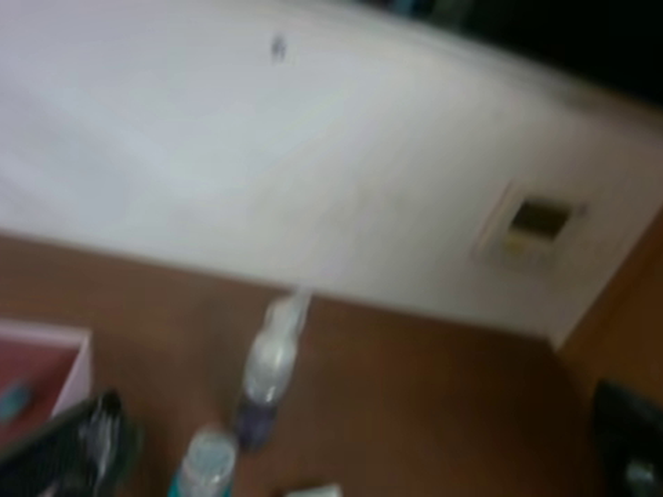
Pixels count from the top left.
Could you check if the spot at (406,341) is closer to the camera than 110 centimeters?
Yep.
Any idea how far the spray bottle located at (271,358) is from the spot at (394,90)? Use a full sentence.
The estimated distance from the spot at (394,90) to the spray bottle located at (271,358) is 33.1 centimeters.
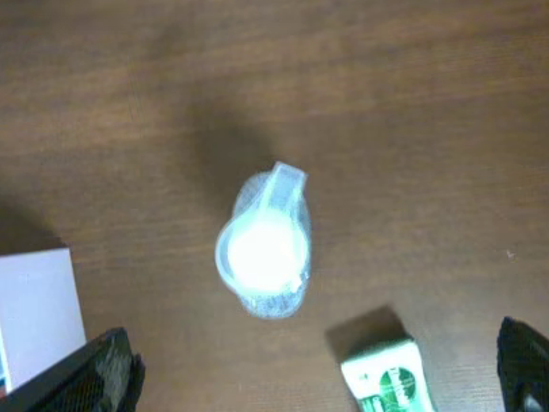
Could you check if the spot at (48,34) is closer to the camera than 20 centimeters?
Nope.
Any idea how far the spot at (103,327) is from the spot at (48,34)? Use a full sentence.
The estimated distance from the spot at (48,34) to the spot at (103,327) is 24.8 centimeters.
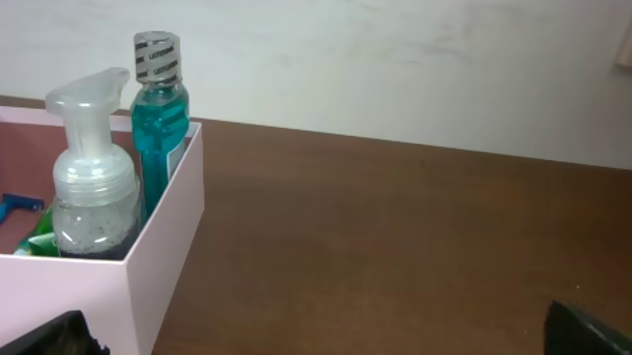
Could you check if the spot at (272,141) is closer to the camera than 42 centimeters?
Nope.
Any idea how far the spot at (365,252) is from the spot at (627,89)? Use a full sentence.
The estimated distance from the spot at (627,89) to the spot at (365,252) is 43.8 centimeters.
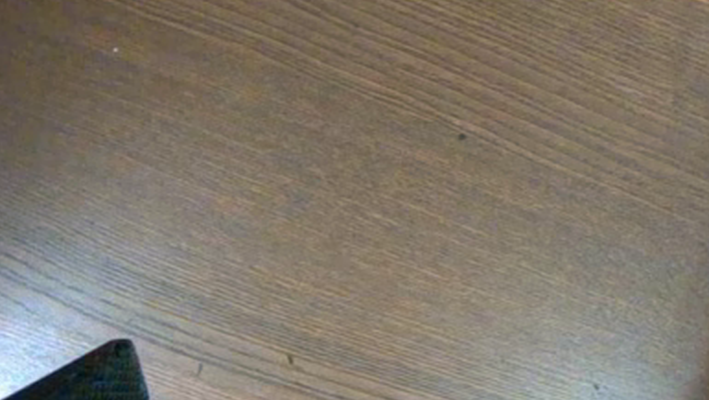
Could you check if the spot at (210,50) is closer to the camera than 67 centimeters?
Yep.
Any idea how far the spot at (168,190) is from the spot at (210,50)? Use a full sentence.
The estimated distance from the spot at (210,50) to the spot at (168,190) is 7.5 centimeters.
